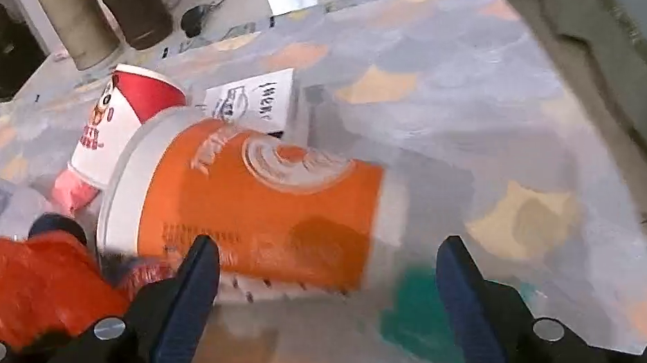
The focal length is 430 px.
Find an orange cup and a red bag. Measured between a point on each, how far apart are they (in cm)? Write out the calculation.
Orange cup: pixel (257, 205), depth ≈ 15.2 cm
Red bag: pixel (34, 287), depth ≈ 14.0 cm
Gap in the image plane ≈ 10.6 cm
Depth gap = 15.2 − 14.0 = 1.2 cm
Total distance = √(gap in the image plane² + depth gap²) = √(10.6² + 1.2²) = 10.7 cm
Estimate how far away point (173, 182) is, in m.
0.154
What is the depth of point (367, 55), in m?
0.321
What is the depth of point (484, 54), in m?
0.281
